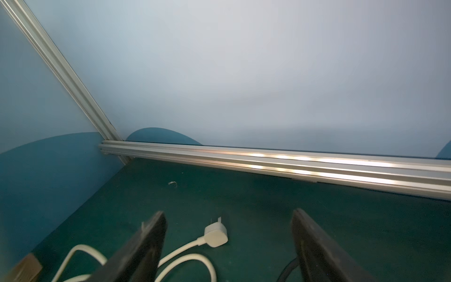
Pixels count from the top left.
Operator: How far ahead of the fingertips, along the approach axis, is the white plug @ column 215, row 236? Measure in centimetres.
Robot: 10.3 centimetres
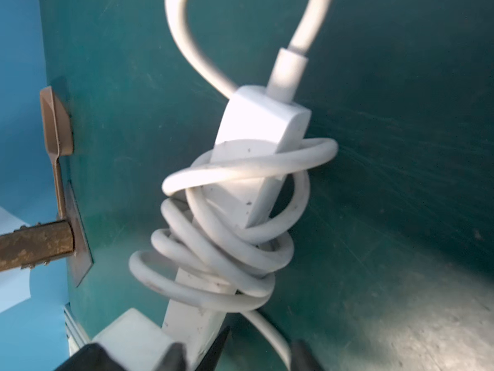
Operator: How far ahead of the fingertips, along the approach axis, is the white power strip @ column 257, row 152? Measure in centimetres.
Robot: 3.9 centimetres
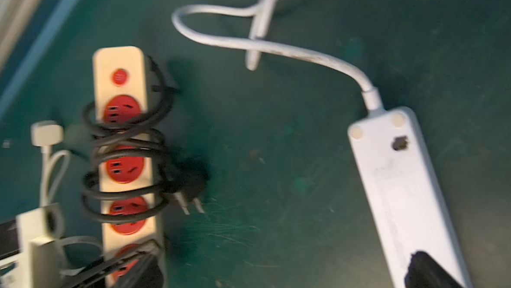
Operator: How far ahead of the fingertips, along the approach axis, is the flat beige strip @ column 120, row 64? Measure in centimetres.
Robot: 20.1 centimetres
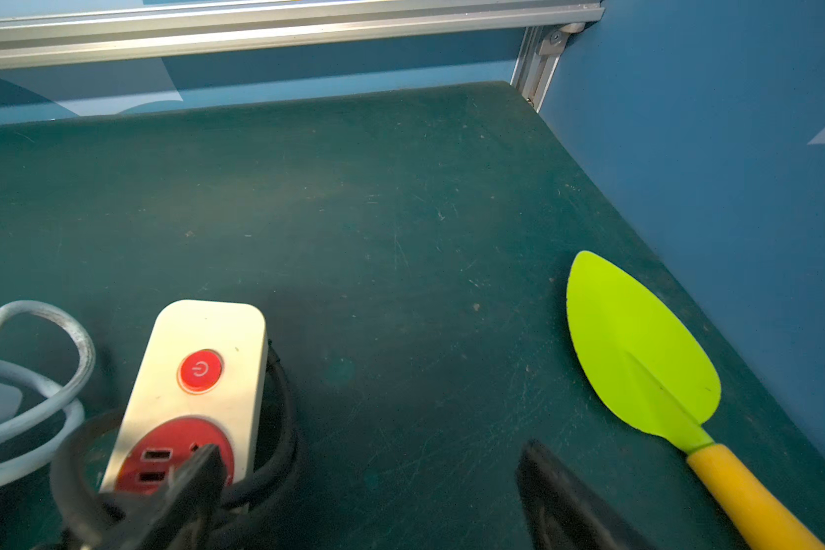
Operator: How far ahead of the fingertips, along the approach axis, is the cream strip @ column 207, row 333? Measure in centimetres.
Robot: 5.4 centimetres
